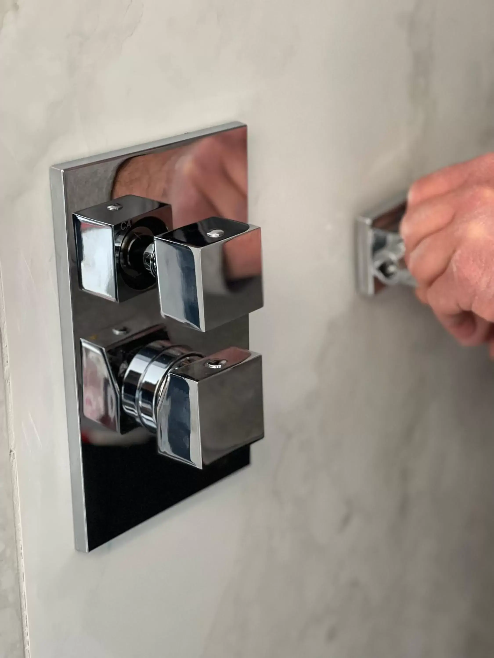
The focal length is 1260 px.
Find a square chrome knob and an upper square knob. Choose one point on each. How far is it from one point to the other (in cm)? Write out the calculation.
Square chrome knob: pixel (211, 406), depth ≈ 60.9 cm
Upper square knob: pixel (209, 272), depth ≈ 58.2 cm
Gap in the image plane ≈ 6.4 cm
Depth gap = 60.9 − 58.2 = 2.7 cm
Straight-line distance = √(gap in the image plane² + depth gap²) = √(6.4² + 2.7²) = 6.9 cm
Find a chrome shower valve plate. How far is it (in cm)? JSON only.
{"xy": [119, 326], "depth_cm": 65.6}
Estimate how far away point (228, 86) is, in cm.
67.7
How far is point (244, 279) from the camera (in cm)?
60.1
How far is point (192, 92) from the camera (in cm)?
66.1
